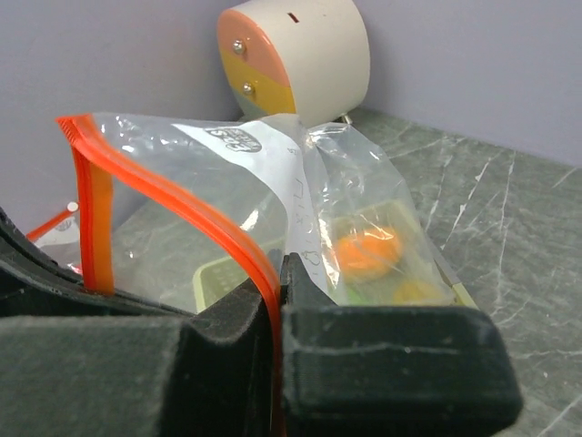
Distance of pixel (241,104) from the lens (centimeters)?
71.3
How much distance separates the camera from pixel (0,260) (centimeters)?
13.9
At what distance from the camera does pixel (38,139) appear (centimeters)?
52.1
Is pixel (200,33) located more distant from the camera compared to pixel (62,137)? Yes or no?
Yes.
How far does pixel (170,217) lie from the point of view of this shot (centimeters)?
64.3
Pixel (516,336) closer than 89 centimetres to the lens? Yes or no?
Yes.
